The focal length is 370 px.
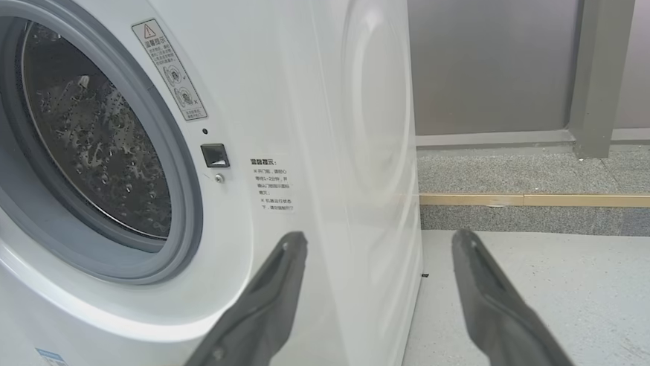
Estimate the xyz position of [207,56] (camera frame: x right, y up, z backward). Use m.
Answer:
(-0.086, 0.092, -0.283)

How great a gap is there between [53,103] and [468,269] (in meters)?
0.633

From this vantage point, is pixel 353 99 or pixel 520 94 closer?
pixel 353 99

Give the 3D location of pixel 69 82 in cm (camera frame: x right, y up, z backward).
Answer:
(-33.0, 13.1, -51.9)

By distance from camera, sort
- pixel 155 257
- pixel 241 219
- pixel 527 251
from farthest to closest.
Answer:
pixel 527 251 > pixel 155 257 > pixel 241 219

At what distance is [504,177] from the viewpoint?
96.9 centimetres

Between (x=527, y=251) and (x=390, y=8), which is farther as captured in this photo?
(x=527, y=251)

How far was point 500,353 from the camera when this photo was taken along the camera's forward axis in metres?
0.071

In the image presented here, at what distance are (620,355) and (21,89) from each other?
1001 mm

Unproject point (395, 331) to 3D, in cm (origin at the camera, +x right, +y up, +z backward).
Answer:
(11.4, -24.5, -59.1)

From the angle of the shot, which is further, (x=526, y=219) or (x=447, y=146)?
(x=447, y=146)

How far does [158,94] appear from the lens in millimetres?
338

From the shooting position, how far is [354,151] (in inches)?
14.99

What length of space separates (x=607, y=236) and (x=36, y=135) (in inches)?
46.01

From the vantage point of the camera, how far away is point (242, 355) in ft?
0.242

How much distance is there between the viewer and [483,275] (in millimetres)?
84

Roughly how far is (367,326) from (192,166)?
27.3 centimetres

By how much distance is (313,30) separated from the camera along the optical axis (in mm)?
287

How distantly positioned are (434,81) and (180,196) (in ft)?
3.055

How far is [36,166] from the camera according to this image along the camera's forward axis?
536mm

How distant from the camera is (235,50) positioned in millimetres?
273

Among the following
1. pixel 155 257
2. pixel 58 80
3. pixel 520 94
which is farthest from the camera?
pixel 520 94

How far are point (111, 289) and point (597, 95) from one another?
1159mm
